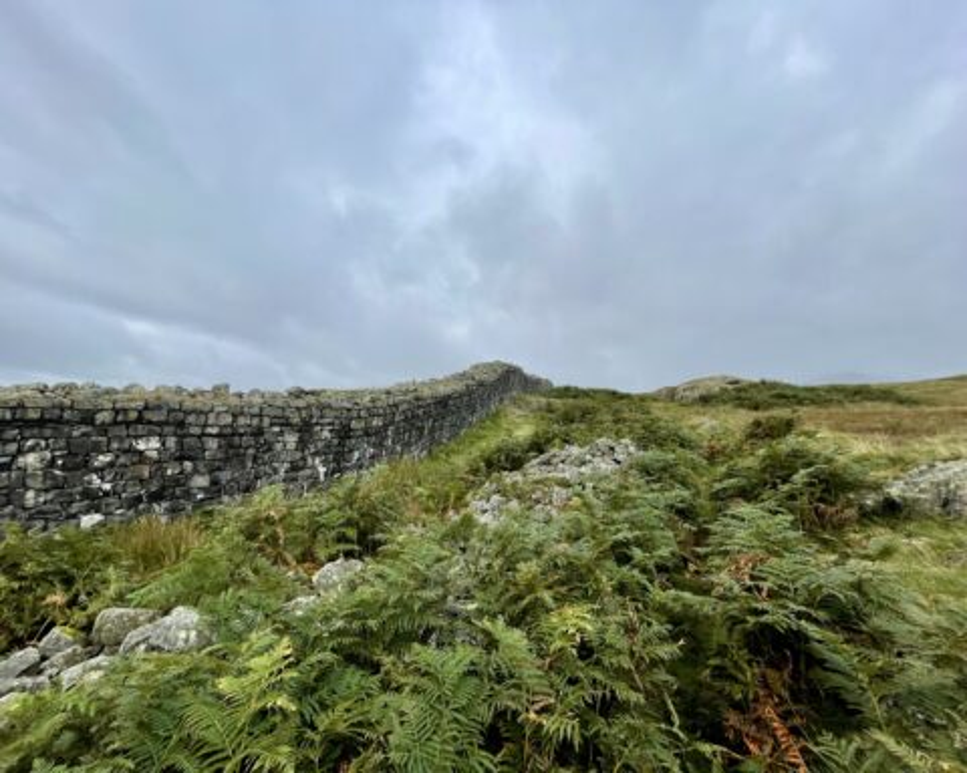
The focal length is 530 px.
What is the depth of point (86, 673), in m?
3.092
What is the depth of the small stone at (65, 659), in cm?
343.2
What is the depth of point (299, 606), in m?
3.483
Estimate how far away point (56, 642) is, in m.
3.662
